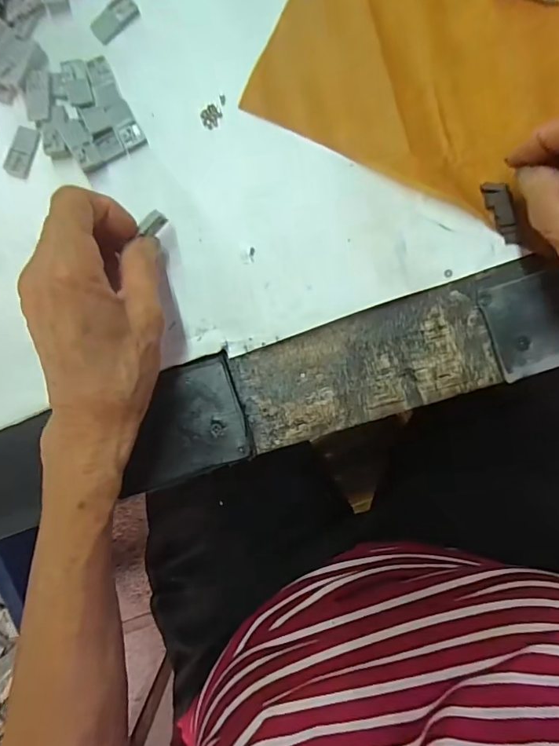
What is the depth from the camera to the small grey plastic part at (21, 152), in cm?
26.5
